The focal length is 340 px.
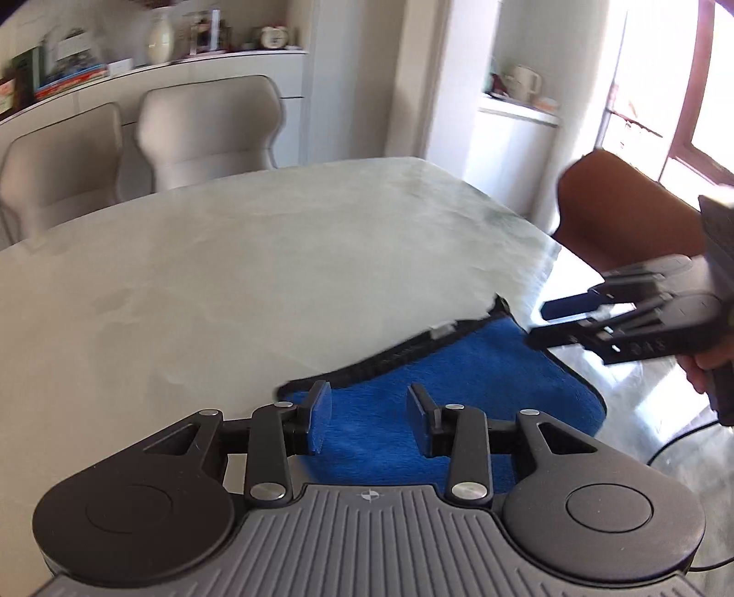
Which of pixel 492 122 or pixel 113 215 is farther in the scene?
pixel 492 122

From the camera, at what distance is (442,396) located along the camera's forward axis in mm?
213

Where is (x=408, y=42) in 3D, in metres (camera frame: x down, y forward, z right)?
(-1.069, 1.067, 0.157)

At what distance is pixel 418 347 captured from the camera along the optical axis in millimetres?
239

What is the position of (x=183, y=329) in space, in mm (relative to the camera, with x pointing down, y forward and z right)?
(13, 243, -144)

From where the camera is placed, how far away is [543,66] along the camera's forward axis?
1.65m

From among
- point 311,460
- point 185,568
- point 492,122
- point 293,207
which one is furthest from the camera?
point 492,122

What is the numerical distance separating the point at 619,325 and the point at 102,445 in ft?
1.03

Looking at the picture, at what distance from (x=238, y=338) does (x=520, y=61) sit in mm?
2598

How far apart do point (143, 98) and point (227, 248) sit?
859mm

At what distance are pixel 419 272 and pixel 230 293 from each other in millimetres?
175

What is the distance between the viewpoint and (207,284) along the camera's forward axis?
0.28m

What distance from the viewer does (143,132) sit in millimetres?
723

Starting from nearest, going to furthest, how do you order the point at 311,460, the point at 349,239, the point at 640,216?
the point at 311,460 < the point at 349,239 < the point at 640,216

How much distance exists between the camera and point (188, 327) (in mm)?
244

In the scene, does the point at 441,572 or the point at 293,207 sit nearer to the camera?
the point at 441,572

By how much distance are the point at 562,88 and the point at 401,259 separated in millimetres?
2236

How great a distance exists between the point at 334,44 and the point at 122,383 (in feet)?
4.35

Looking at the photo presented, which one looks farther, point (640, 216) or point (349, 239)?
point (640, 216)

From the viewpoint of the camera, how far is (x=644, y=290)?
0.18 metres

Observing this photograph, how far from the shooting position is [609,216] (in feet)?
2.20

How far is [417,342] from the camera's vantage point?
0.810 feet

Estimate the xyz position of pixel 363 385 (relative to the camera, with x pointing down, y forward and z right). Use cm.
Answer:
(4.7, 21.6, -0.4)
